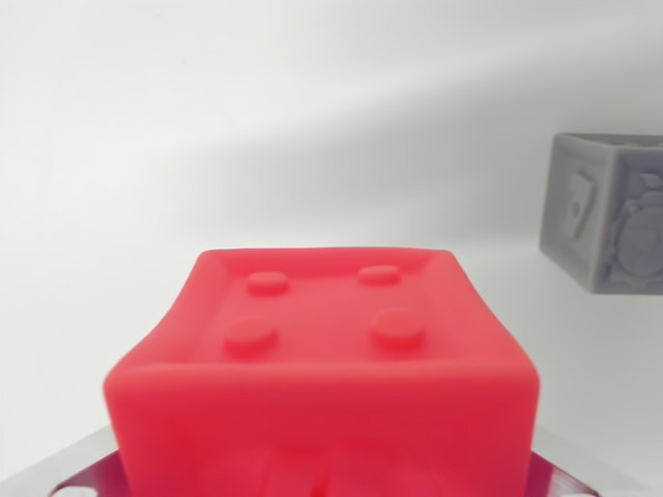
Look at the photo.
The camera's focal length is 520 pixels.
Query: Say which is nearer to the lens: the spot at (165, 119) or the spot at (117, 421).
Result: spot at (117, 421)
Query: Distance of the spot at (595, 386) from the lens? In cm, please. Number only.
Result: 26.6
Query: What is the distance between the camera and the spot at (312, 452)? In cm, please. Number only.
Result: 7.1
